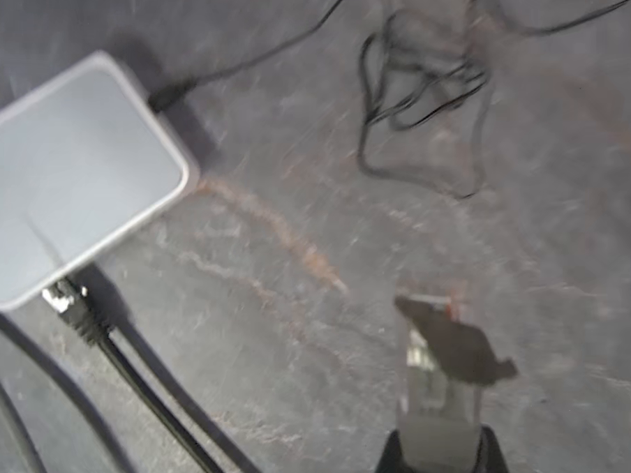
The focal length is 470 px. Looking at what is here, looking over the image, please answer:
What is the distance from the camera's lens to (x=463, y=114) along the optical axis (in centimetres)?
26.3

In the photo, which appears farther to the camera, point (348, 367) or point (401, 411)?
point (348, 367)

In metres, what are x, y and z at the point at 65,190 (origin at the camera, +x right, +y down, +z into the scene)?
(-0.110, -0.022, 0.252)

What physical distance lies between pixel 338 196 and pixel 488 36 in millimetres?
126

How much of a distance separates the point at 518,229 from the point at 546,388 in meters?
0.099

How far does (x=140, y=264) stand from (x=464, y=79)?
20.0cm

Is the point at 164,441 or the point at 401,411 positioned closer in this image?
the point at 401,411

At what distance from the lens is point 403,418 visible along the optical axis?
0.233 ft

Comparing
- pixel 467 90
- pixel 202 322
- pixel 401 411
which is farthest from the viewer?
pixel 202 322

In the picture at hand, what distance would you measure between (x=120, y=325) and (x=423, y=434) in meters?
0.239

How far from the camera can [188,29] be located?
0.262 meters

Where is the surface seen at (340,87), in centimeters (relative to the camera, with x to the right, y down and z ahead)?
(1.6, -7.9, 26.3)

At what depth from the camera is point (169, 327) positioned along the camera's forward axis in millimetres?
282

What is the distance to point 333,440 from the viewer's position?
288 mm

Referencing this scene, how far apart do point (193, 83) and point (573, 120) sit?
22.1 cm

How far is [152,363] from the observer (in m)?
0.285

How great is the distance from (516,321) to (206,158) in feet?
0.660

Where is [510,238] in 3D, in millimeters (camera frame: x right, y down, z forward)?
(120, 2, 271)

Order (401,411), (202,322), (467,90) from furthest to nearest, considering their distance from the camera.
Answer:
1. (202,322)
2. (467,90)
3. (401,411)

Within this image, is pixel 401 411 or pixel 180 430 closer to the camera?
pixel 401 411

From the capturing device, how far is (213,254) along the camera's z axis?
277mm

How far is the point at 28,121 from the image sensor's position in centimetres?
24.9

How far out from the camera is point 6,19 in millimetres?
265
